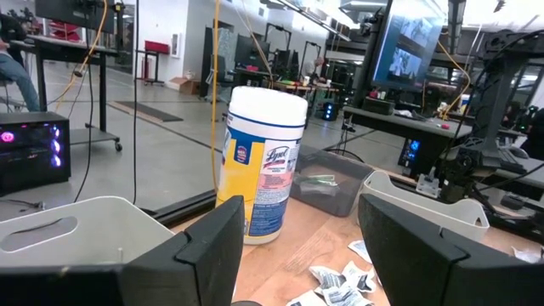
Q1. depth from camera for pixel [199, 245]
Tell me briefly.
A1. It's about 0.07 metres away.

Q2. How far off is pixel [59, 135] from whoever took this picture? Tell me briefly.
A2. About 1.91 metres from the camera.

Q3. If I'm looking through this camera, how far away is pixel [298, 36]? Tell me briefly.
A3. About 5.27 metres from the camera.

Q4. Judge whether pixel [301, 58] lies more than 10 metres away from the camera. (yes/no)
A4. No

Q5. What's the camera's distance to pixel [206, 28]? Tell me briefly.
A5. It's roughly 5.52 metres from the lens.

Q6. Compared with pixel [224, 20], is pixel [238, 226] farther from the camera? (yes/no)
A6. No

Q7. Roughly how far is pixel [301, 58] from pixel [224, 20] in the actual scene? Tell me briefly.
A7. About 1.57 metres.

